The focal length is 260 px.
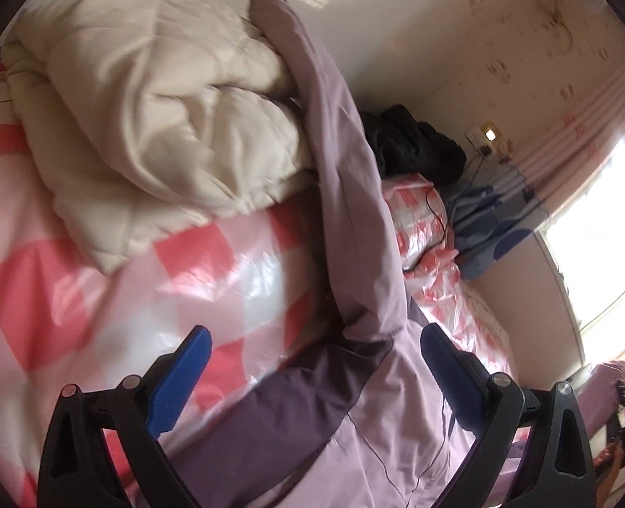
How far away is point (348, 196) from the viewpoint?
254 mm

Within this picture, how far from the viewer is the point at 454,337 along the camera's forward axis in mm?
673

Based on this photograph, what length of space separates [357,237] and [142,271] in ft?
0.660

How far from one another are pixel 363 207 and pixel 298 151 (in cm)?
8.5

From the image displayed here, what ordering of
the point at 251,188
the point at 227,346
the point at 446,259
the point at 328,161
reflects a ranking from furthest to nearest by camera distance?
the point at 446,259 > the point at 328,161 > the point at 227,346 > the point at 251,188

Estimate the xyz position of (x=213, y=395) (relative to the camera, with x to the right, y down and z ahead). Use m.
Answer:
(-0.085, 0.120, 0.186)

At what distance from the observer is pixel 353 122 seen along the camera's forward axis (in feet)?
0.822

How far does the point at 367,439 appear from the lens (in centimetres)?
26.6

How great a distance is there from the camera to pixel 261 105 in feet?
0.568

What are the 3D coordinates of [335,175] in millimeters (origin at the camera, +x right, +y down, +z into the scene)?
(22, -76, 243)

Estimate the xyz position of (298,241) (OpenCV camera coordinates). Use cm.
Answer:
(-1.5, -1.4, 27.7)

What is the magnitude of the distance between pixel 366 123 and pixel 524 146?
799 millimetres

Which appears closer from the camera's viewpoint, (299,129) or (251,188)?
(251,188)

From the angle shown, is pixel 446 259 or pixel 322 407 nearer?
pixel 322 407

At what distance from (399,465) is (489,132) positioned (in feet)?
4.342

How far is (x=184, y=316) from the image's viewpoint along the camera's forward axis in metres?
0.146

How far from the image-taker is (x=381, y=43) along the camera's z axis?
60.5 cm

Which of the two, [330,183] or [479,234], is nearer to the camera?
[330,183]

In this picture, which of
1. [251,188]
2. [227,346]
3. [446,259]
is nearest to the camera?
[251,188]

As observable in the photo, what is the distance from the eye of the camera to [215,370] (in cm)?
18.7

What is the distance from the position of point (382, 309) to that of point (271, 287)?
0.129m

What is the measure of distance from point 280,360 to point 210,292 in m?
0.143

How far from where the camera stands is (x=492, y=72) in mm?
819
